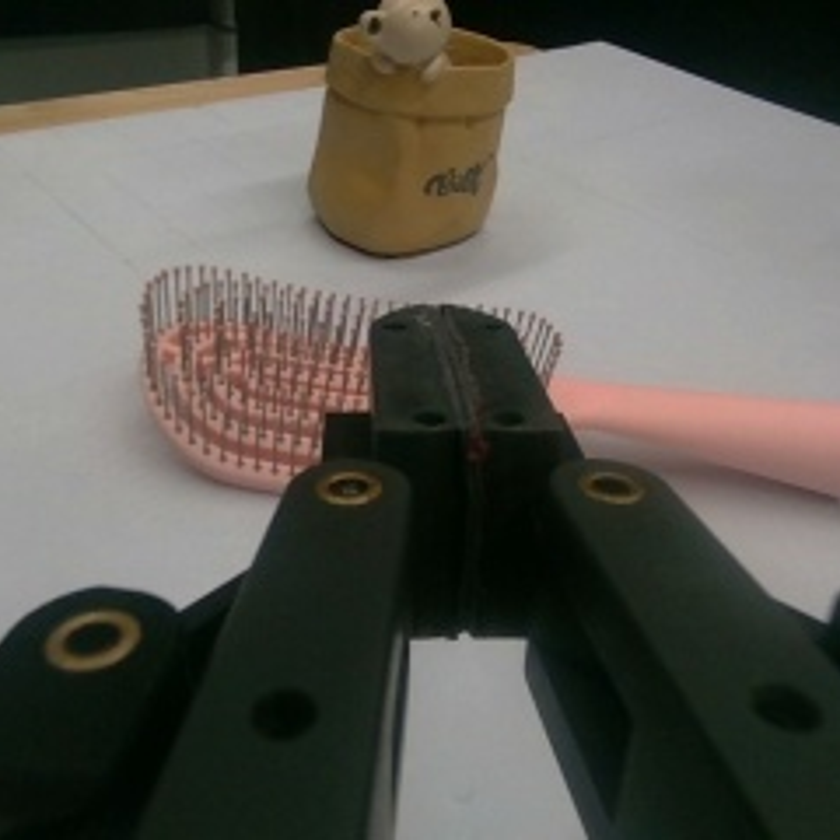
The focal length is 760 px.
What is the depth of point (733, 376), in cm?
28.7
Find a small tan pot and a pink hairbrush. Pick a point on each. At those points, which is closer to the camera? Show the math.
Small tan pot: at (404, 180), depth ~ 30.4 cm
Pink hairbrush: at (253, 341), depth ~ 23.9 cm
Depths: 23.9 < 30.4
Closer to the camera: pink hairbrush
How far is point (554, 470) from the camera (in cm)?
8.2
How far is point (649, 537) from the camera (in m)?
0.071
